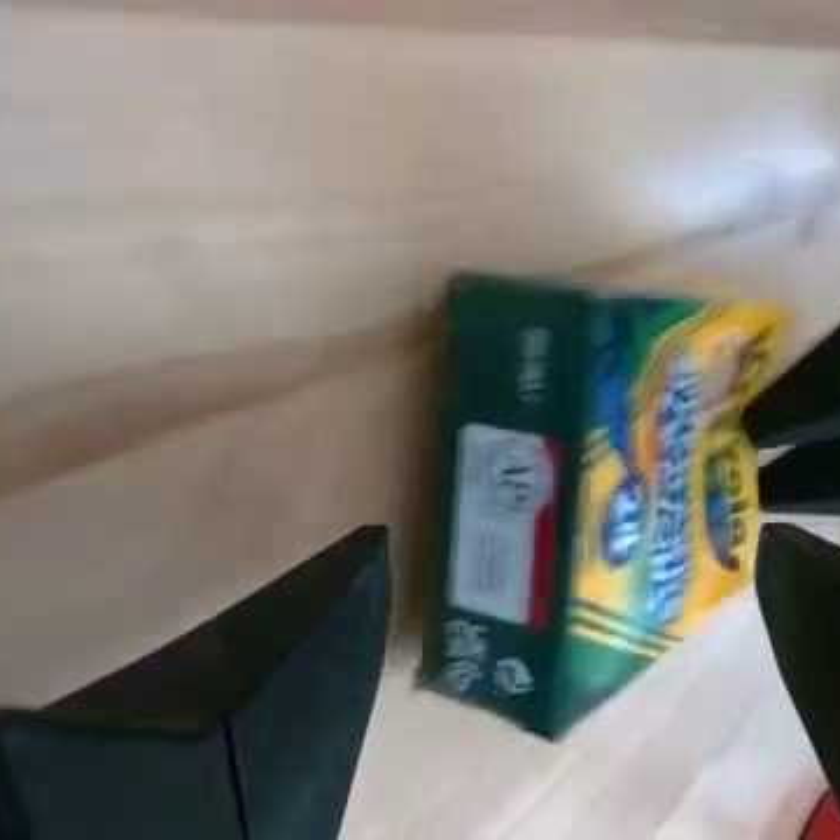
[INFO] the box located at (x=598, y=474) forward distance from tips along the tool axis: 1.7 centimeters
